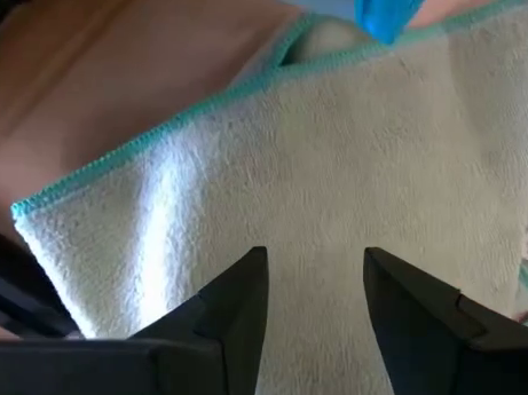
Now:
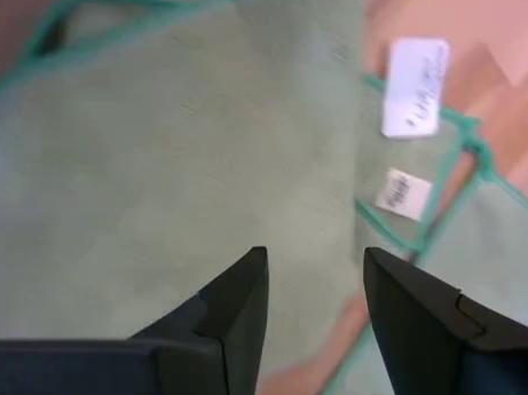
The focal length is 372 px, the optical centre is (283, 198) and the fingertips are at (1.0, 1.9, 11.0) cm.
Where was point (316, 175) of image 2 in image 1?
[495, 215]
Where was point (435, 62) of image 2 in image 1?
out of view
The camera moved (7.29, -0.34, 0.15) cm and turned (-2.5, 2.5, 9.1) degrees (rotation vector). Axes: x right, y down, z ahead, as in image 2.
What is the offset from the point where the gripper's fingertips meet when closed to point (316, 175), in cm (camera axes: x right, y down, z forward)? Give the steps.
Match in image 1: (495, 215)
Lens distortion: small
With the camera's turn undone = (495, 215) rotated by (2.5, -2.5, -9.1) degrees = (473, 167)
Parallax in x = 473 - 316 = 157 px
Pixels from centre = 473 - 283 = 190 px
Depth = (focal length * move right - pixels from centre * move ahead) / parallax = (372 * 7.29 - 190 * 0.15) / 157 = (2711.88 - 28.5) / 157 = 2683.38 / 157 = 17.1 cm
Right of the camera = (x - centre x) * depth / focal length = (316 - 283) * 17.1 / 372 = 1.5 cm
Down from the camera = (y - centre y) * depth / focal length = (175 - 198) * 17.1 / 372 = -1.1 cm
Offset = (right, down, depth) - fingertips = (1.5, -1.1, 17.1) - (1.0, 1.9, 11.0) = (0.5, -3.0, 6.1) cm
Between the fingers? no
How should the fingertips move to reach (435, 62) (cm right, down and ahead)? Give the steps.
Match in image 1: out of view, so can't triangulate
Depth by eye ≈ 19.6 cm
Right of the camera = (x - centre x) * depth / focal length = (435 - 283) * 19.6 / 372 = 8.0 cm
Down from the camera = (y - centre y) * depth / focal length = (62 - 198) * 19.6 / 372 = -7.2 cm
Offset = (right, down, depth) - fingertips = (8.0, -7.2, 19.6) - (1.0, 1.9, 11.0) = (7.0, -9.1, 8.6) cm
Between the fingers? no
